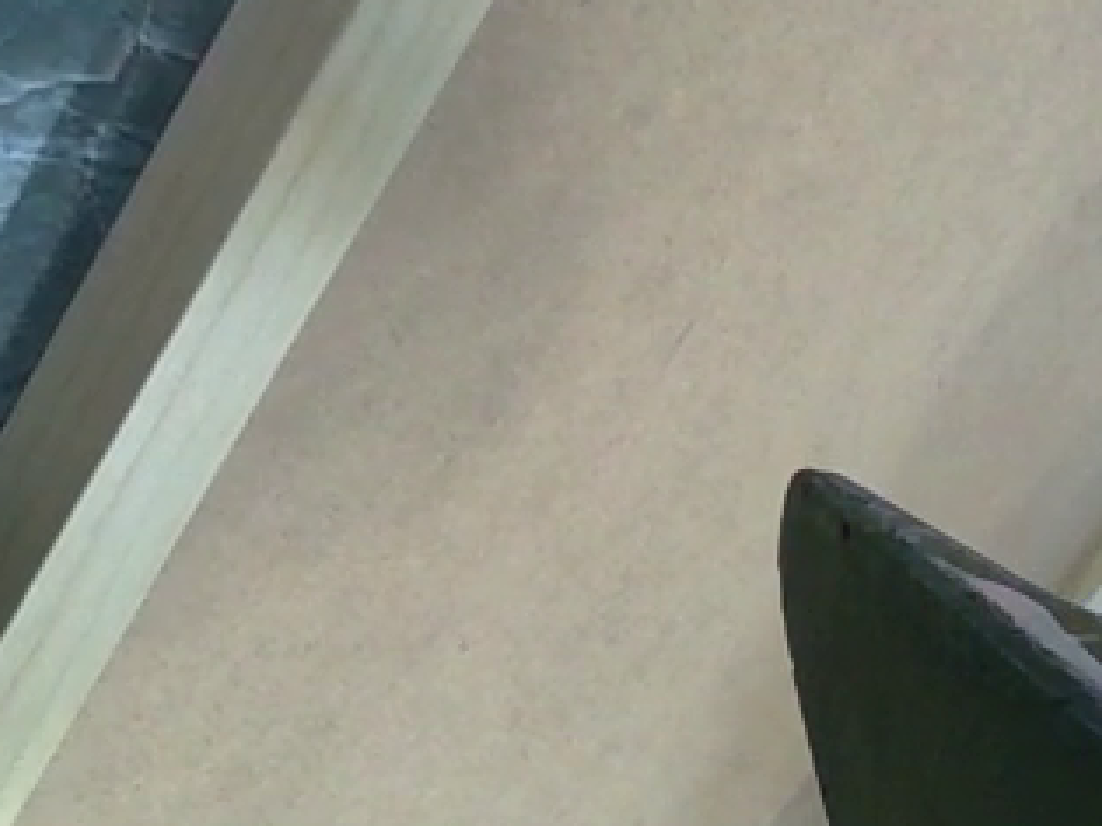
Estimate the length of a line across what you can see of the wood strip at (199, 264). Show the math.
Real size ≈ 2.0 cm
Edges: (121, 219), (299, 323)
Size in pixels = √((299 − 121)² + (323 − 219)²) = 206 px
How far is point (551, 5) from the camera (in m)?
0.16
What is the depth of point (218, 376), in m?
0.15
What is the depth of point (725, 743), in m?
0.30
